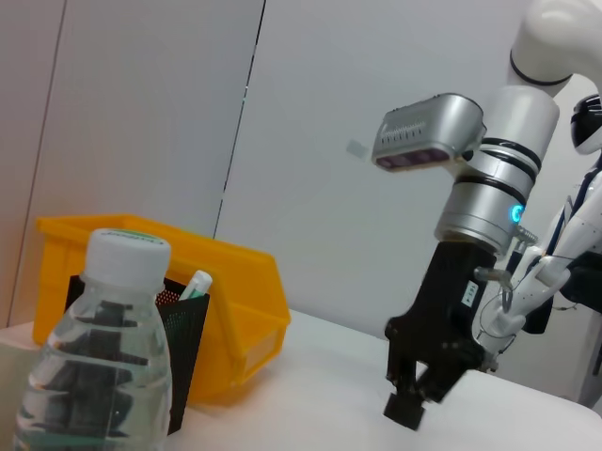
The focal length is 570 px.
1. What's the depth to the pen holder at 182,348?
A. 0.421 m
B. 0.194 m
A
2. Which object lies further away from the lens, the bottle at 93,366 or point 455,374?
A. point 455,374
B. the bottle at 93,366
A
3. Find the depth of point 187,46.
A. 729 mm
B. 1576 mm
A
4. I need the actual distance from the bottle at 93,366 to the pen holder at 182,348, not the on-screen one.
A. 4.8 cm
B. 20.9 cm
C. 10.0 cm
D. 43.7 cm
B
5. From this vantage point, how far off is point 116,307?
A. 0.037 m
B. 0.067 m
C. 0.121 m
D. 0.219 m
D
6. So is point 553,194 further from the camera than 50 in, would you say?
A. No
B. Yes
B
